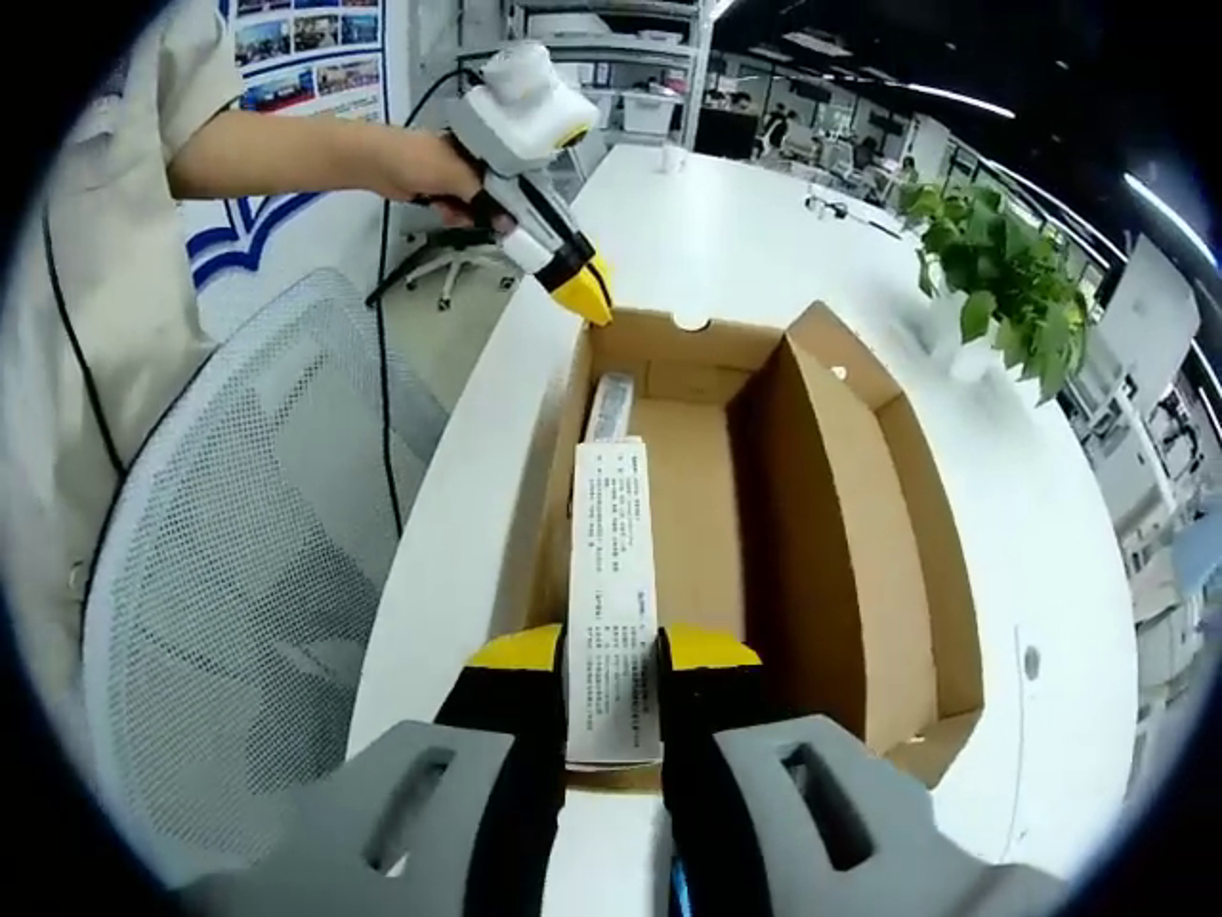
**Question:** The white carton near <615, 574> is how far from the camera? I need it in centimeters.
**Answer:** 12.1 cm

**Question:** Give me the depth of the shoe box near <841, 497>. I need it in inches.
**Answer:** 7.7 in

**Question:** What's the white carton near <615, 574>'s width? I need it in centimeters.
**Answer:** 2.6 cm

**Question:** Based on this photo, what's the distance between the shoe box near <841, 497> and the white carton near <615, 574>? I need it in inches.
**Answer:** 5.7 in

